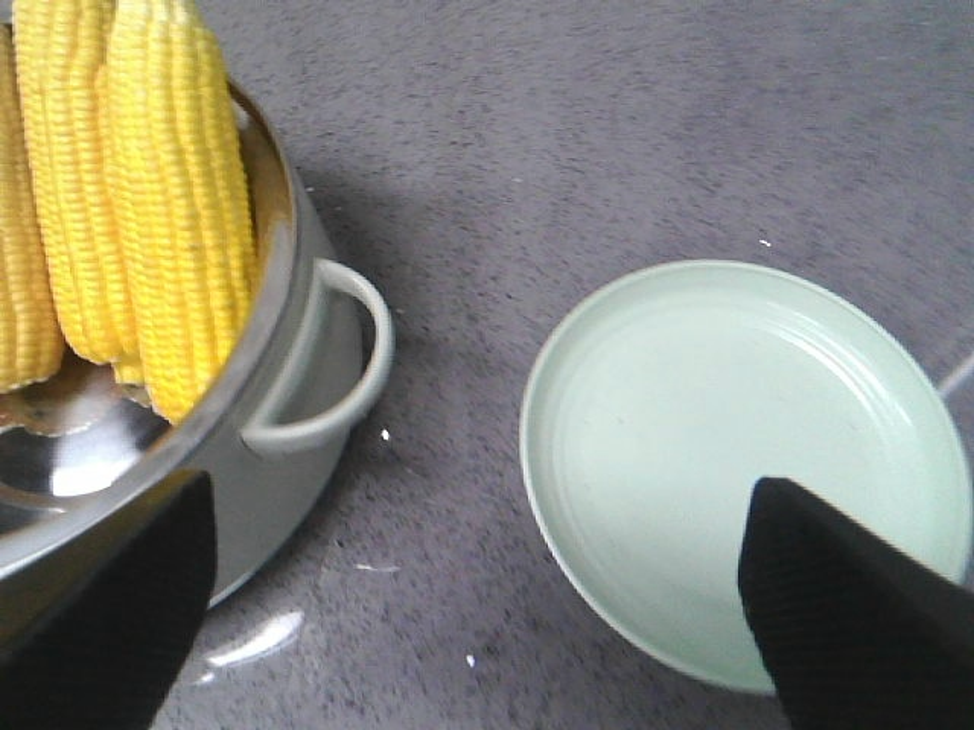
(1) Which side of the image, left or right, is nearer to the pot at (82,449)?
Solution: left
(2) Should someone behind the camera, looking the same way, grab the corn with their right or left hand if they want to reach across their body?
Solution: right
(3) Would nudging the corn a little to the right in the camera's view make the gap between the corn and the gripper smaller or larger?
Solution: smaller
